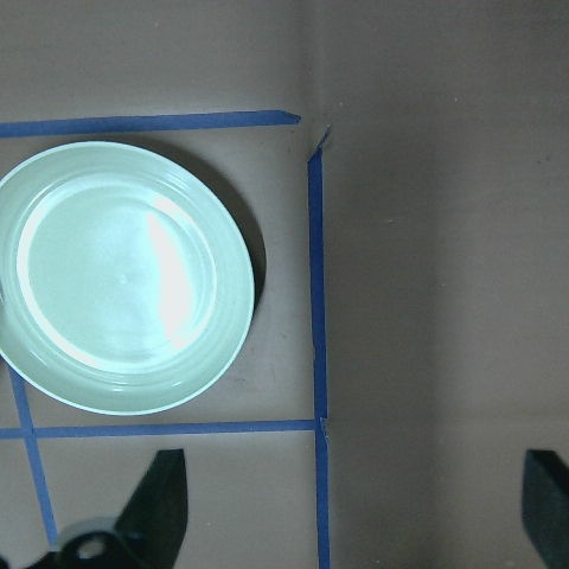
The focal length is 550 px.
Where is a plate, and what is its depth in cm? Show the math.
Position in the image: (113, 281)
Edge pixels: (111, 142), (111, 414)
Span in the image = 414 − 142 = 272 px
Physical span ≈ 18.5 cm
Depth = focal length × physical span / span in the image = 550 × 18.5 / 272 = 37.4 cm
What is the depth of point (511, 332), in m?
0.39
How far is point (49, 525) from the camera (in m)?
0.42
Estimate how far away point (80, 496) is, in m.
0.42
